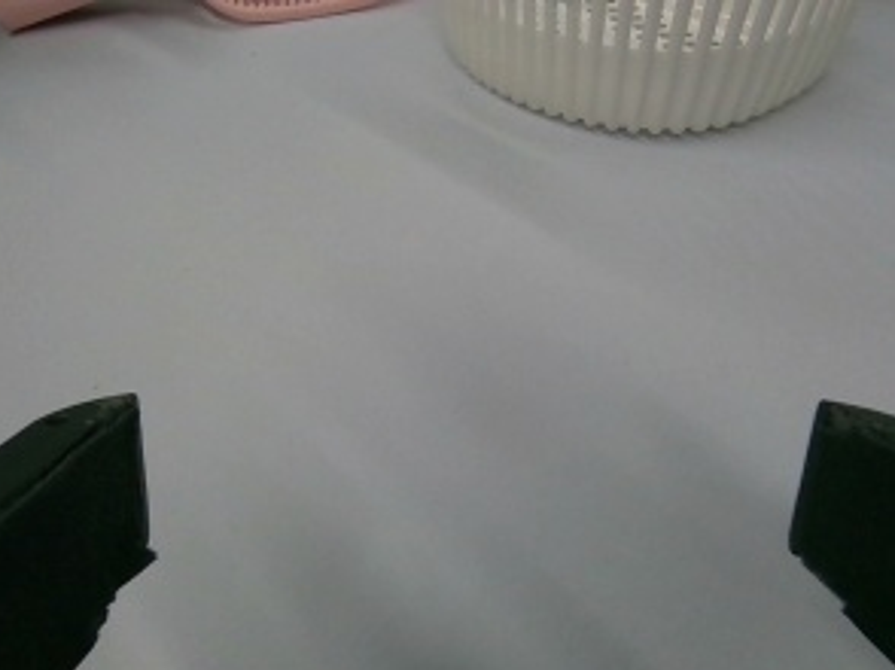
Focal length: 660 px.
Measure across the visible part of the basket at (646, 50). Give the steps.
True size ~ 12.3 cm
Edges: (464, 67), (826, 67)
Size in the image = 826 - 464 = 362 px
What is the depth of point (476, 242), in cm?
20.4
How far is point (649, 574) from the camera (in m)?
0.14
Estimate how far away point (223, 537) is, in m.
0.15
